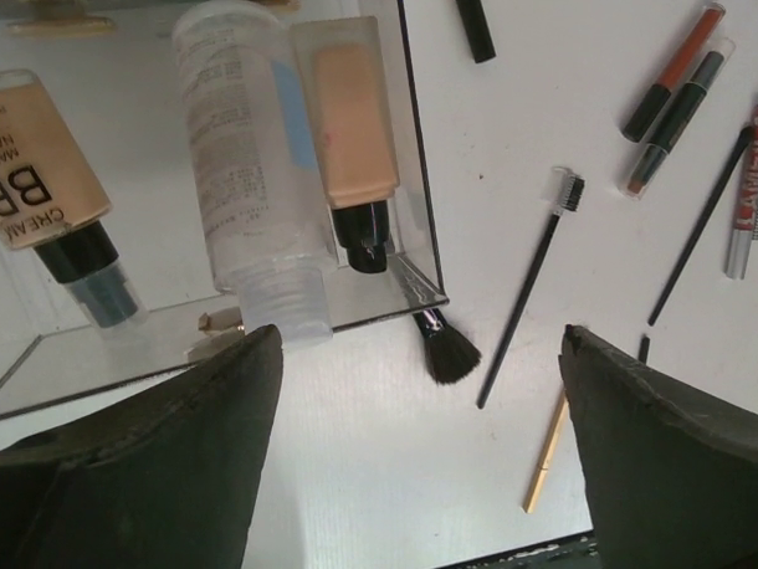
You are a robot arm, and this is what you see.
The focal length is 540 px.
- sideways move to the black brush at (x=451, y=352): 1.9cm to the right.
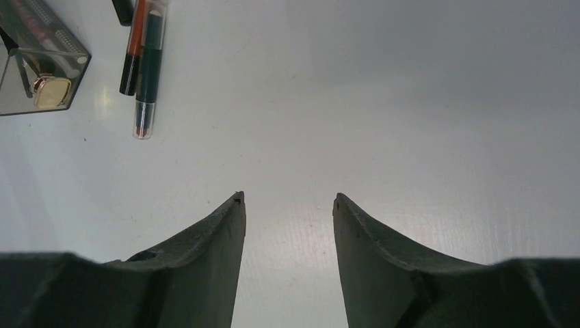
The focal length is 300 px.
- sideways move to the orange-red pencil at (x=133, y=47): 13.7cm to the left.
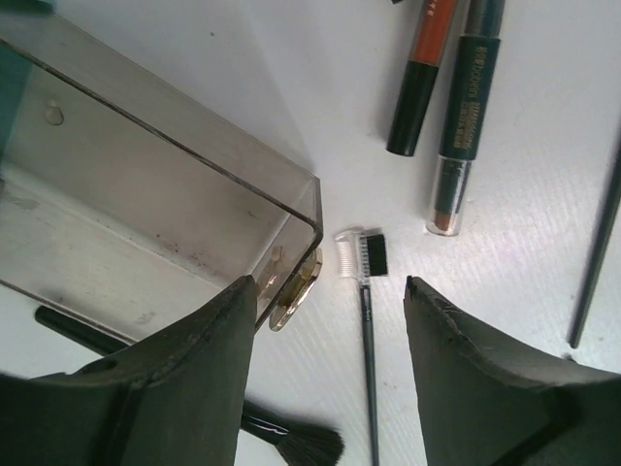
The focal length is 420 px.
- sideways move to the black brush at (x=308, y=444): 1.5cm to the left.
